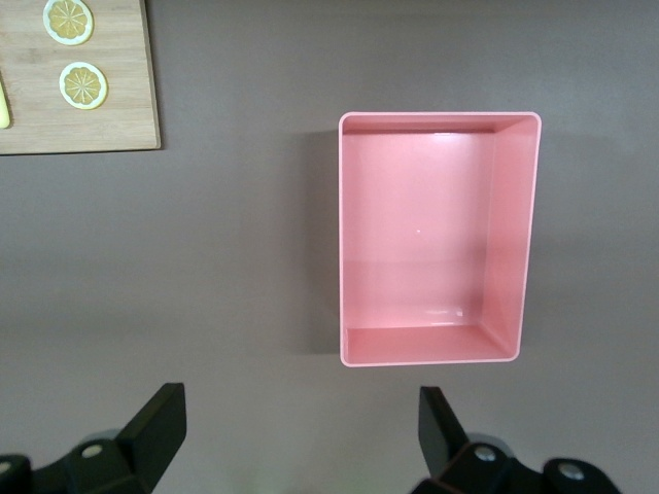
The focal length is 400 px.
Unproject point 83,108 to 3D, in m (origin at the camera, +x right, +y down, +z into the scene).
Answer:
(-0.332, -0.187, 0.528)

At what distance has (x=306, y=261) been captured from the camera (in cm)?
59.6

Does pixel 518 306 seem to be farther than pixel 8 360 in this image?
No

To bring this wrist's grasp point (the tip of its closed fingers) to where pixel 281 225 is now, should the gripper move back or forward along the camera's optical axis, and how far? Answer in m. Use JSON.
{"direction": "forward", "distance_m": 0.419}

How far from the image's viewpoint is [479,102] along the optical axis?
1.826 feet

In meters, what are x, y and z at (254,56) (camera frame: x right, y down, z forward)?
(-0.104, -0.259, 0.532)

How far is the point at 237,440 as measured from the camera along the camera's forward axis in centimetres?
65.4

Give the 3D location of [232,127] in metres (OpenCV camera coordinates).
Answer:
(-0.138, -0.169, 0.551)

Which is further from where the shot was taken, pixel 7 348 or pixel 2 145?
pixel 7 348

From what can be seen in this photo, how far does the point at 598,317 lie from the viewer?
634 mm

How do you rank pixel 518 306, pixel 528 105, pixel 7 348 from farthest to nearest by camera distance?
pixel 7 348 → pixel 528 105 → pixel 518 306

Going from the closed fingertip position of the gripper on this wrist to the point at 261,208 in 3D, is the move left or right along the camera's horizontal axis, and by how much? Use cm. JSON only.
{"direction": "left", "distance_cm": 9.2}

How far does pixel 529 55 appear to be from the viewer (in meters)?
0.546

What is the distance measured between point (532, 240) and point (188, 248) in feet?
1.690

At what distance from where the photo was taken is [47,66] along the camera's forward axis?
20.26 inches

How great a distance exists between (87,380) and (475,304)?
2.032 feet

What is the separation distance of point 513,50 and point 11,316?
0.822 meters

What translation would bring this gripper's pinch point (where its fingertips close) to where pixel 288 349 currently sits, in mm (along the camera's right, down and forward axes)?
(-57, 98, 460)

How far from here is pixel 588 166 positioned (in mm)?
582

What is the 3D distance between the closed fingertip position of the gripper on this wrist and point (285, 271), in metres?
0.438

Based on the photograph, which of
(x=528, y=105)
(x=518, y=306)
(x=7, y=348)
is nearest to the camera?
(x=518, y=306)

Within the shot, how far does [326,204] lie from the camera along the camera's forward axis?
57.9cm

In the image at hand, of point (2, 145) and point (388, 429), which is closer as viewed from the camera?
point (2, 145)

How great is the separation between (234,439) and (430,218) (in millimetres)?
478

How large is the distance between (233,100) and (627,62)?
1.811 ft

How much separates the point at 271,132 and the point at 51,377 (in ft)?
1.671

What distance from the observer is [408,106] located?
0.554 m
